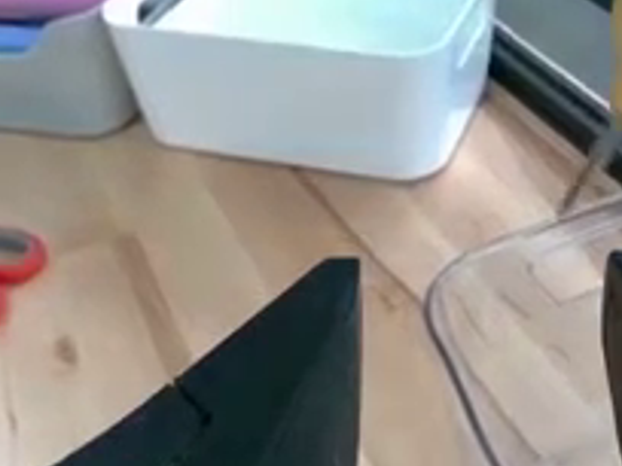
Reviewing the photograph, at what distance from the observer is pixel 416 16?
1.950 feet

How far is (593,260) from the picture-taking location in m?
0.460

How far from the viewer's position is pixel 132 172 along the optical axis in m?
0.562

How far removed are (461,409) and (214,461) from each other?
0.351 m

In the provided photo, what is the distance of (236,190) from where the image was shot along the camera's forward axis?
53.7 cm

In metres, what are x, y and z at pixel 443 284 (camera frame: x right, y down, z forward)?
(0.062, 0.023, 0.462)

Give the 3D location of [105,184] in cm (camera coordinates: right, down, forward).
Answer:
(-11.1, -2.8, 55.7)

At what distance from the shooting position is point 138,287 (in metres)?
0.488

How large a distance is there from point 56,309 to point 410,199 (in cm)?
18.0

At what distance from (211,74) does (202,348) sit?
150 millimetres

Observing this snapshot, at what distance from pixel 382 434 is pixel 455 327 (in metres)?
0.064

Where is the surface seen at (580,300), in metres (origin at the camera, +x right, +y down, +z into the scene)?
(0.121, 0.030, 0.442)

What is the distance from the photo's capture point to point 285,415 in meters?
0.071

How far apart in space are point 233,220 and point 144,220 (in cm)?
4.6

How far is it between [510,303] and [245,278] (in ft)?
0.413

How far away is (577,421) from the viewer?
39.2 cm

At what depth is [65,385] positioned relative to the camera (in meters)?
0.445

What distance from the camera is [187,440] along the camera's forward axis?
0.224 feet
